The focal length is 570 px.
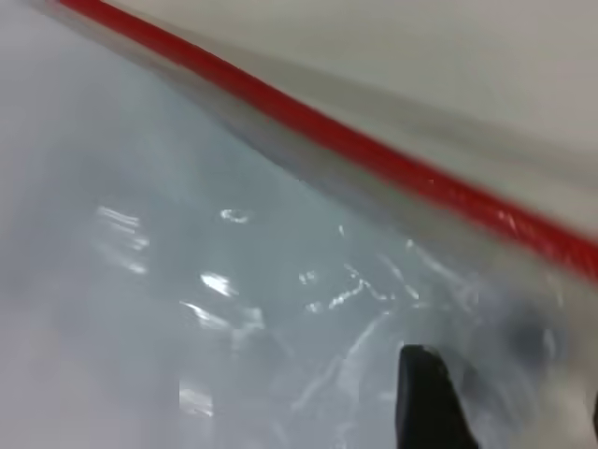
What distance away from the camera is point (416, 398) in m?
0.101

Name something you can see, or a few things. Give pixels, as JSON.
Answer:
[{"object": "crinkled bag", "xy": [187, 281]}]

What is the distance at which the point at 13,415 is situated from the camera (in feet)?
0.688

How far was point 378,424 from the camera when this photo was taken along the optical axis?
0.554 ft

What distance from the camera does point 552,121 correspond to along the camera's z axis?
162mm

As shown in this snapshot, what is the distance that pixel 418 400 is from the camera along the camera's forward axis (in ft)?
0.329

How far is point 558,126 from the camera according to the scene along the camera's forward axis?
16.1 centimetres
